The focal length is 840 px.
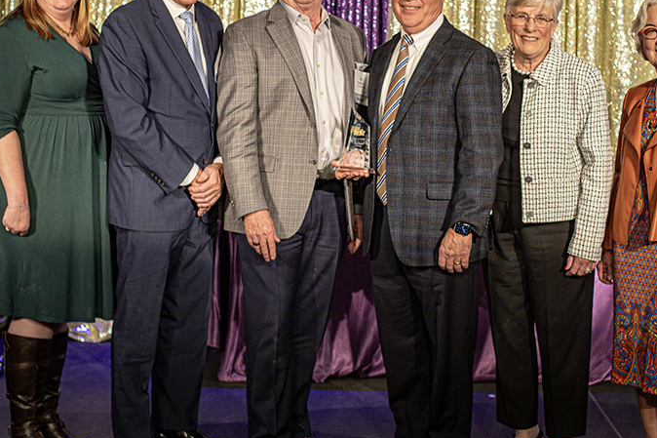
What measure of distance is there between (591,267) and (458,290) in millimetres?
455

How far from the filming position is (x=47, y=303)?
2.75 metres

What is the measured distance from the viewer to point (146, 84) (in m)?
2.71

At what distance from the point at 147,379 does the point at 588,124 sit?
5.59 ft

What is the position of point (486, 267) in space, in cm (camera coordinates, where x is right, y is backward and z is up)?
(55, -297, -17)

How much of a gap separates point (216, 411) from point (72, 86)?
1.55m

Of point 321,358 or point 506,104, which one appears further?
point 321,358

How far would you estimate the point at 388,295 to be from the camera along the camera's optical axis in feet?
9.42

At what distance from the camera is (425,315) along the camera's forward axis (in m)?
2.83

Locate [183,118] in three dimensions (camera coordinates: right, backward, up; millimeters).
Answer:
(-474, -2729, 328)

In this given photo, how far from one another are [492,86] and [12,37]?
1.56 m

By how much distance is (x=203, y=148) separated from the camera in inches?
109

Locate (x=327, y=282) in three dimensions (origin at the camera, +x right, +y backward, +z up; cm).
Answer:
(-1, -289, -22)

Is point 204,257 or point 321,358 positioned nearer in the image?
point 204,257

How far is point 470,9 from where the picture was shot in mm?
4551

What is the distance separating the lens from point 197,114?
2.75 m

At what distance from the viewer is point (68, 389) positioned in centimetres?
376

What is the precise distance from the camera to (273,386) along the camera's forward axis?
2.84 metres

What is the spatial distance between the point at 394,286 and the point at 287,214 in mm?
447

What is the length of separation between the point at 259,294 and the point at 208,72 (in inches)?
30.0
